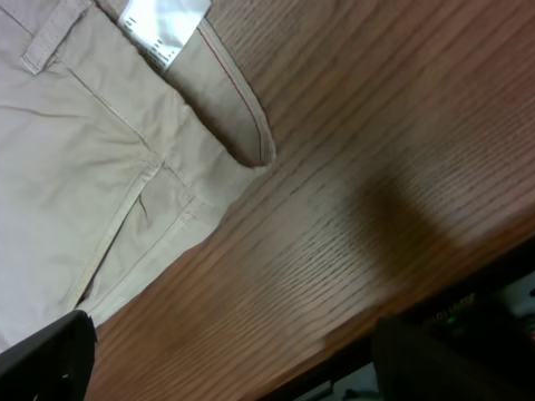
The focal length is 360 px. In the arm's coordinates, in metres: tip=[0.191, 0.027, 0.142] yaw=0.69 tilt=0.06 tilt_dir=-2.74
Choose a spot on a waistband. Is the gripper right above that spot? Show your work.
Waistband: pixel (91, 48)
Where the gripper would land: (249, 159)
Gap right in the picture ≈ -0.096 m
Gap up in the picture ≈ 0.066 m
Picture right, in the arm's axes = (cos(yaw), sin(yaw)) = (cos(0.69), sin(0.69)) = (0.771, 0.637)
Picture up, in the arm's axes = (-sin(yaw), cos(yaw)) = (-0.637, 0.771)
Move = gap right × picture right + gap up × picture up = -0.096 × (0.771, 0.637) + 0.066 × (-0.637, 0.771) = (-0.116, -0.010) m
Goal = tip + move = (0.191, 0.027) + (-0.116, -0.010) = (0.075, 0.017) m
Length of the move = √((-0.116)² + (-0.010)²) = 0.116 m
Lined up (within 0.02 m)? 0.116 ≥ 0.02, so no
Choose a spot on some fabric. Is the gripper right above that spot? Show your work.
Fabric: pixel (61, 177)
Where the gripper would land: (249, 159)
Gap right in the picture ≈ -0.131 m
Gap up in the picture ≈ -0.017 m
Picture right, in the arm's axes = (cos(yaw), sin(yaw)) = (cos(0.69), sin(0.69)) = (0.771, 0.637)
Picture up, in the arm's axes = (-sin(yaw), cos(yaw)) = (-0.637, 0.771)
Move = gap right × picture right + gap up × picture up = -0.131 × (0.771, 0.637) + (-0.017) × (-0.637, 0.771) = (-0.090, -0.097) m
Goal = tip + move = (0.191, 0.027) + (-0.090, -0.097) = (0.101, -0.070) m
Length of the move = √((-0.090)² + (-0.097)²) = 0.132 m
Lined up (within 0.02 m)? 0.132 ≥ 0.02, so no
